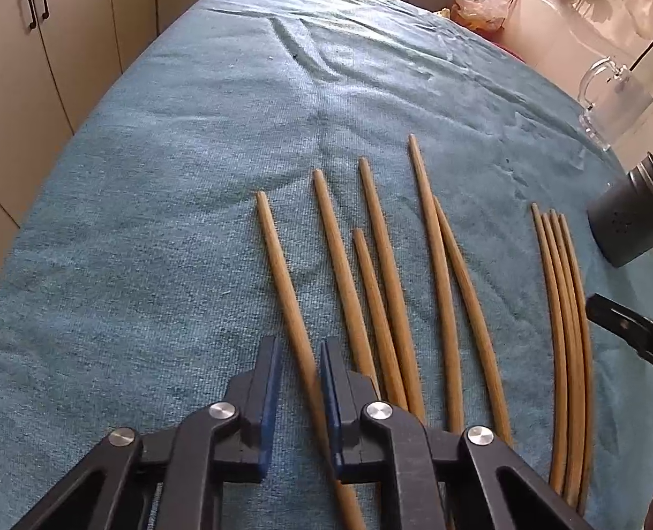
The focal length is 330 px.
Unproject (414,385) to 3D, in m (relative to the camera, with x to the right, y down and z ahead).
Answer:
(0.039, 0.052, 0.133)

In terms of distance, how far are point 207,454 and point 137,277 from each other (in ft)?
0.295

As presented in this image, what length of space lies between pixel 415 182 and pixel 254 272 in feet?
0.372

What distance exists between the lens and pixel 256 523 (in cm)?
9.5

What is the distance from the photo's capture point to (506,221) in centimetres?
20.5

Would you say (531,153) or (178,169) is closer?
(178,169)

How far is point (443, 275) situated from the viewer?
0.528 feet

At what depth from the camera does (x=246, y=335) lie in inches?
4.99

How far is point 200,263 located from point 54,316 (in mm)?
71

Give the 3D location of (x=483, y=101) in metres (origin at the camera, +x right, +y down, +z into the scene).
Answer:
(0.165, -0.165, 0.280)

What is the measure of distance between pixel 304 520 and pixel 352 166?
17.7 cm

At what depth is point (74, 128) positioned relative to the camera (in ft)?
2.665

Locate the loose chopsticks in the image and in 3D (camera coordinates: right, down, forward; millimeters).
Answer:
(389, 281), at (30, 8, 152)

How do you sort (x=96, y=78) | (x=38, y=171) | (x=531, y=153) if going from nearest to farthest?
1. (x=531, y=153)
2. (x=38, y=171)
3. (x=96, y=78)

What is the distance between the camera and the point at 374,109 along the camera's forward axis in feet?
0.699

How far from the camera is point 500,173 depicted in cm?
22.8

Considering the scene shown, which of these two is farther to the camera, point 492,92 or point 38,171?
point 38,171

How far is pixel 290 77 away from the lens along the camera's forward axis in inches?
8.09
